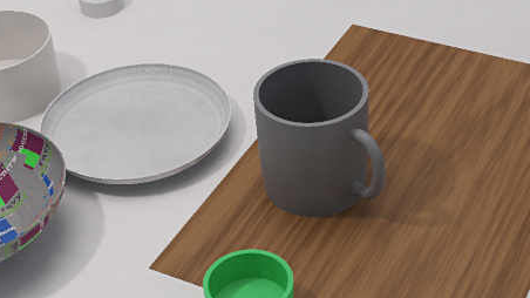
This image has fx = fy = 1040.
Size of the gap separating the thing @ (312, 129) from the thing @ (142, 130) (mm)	47
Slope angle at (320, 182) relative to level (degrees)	88
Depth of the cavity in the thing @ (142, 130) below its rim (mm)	16
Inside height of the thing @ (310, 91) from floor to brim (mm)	90
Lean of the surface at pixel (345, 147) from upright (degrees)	1
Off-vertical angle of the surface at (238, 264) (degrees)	3
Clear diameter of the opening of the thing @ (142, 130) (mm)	170
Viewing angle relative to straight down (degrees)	51
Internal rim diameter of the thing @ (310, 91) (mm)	84
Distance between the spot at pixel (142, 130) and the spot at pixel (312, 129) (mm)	218
